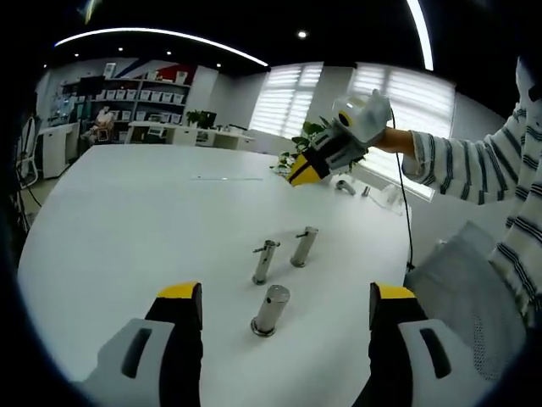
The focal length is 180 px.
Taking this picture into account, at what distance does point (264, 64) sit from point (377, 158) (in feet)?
11.119

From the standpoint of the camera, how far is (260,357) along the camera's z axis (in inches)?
4.92

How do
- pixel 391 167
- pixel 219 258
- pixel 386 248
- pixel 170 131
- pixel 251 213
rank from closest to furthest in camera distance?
1. pixel 219 258
2. pixel 251 213
3. pixel 386 248
4. pixel 391 167
5. pixel 170 131

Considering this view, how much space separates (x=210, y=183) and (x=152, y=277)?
36.8cm

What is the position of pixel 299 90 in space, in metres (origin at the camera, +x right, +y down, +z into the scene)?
(0.342, -2.334, 3.023)

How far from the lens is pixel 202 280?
192 millimetres

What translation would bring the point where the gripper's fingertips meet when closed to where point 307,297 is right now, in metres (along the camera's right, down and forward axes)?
(0.031, 0.063, 0.104)

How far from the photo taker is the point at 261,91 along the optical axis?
3749 mm

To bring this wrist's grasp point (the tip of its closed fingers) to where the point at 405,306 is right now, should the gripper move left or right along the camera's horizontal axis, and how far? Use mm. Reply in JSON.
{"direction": "right", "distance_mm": 63}

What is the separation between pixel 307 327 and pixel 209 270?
5.61 inches

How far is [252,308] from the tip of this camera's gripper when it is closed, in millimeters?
93

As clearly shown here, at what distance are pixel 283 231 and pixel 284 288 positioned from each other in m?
0.224

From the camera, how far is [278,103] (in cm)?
341.4

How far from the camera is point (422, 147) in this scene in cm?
22.4

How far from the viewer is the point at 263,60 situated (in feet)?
10.454

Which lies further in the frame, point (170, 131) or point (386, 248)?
point (170, 131)

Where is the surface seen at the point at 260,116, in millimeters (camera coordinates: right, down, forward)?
(-510, -2122, 3800)

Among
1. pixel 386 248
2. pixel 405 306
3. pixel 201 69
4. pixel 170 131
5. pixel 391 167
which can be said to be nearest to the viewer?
pixel 405 306

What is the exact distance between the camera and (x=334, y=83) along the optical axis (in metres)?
2.441

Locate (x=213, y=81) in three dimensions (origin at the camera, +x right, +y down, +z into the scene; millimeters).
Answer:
(-2080, -3815, 4184)

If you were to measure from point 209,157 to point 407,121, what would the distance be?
2473mm

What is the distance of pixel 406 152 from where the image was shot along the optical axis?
0.248 m

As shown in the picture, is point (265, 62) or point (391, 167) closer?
point (391, 167)

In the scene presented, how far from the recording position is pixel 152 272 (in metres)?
0.166

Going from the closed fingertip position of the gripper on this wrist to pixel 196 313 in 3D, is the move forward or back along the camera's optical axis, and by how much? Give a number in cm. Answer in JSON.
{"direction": "back", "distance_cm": 3.7}

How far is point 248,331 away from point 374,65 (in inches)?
132.35

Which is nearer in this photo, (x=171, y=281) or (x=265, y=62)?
(x=171, y=281)
